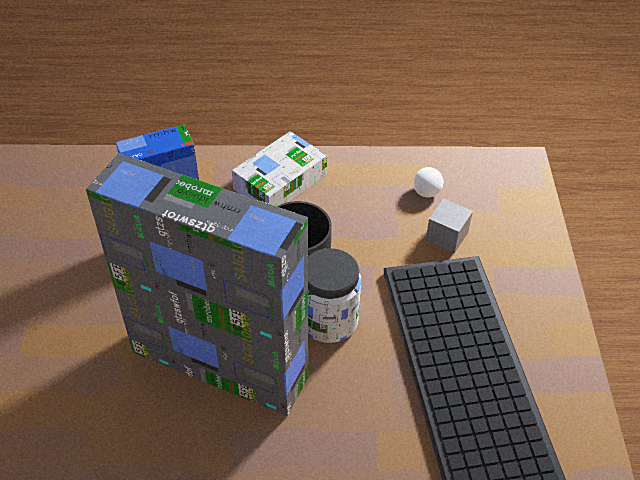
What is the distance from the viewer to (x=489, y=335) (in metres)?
1.013

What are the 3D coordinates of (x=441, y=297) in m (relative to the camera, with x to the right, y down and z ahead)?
(0.154, 0.073, 1.048)

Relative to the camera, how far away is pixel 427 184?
45.57 inches

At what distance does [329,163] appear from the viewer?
123.3cm

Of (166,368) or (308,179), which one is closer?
(166,368)

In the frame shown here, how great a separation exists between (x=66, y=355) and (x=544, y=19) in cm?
200.9

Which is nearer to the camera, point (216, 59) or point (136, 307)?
point (136, 307)

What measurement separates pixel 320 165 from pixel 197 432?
435mm

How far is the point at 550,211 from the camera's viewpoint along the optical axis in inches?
46.15

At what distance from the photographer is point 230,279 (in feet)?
2.621

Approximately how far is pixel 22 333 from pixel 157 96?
53.39 inches

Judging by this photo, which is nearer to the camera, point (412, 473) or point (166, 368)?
point (412, 473)

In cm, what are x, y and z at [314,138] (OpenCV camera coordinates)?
(-1.4, -26.7, 217.0)

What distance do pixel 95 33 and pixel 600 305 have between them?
1.637 m

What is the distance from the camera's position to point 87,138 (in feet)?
7.092

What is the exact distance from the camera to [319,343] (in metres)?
1.020

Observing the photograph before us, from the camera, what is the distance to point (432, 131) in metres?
2.193
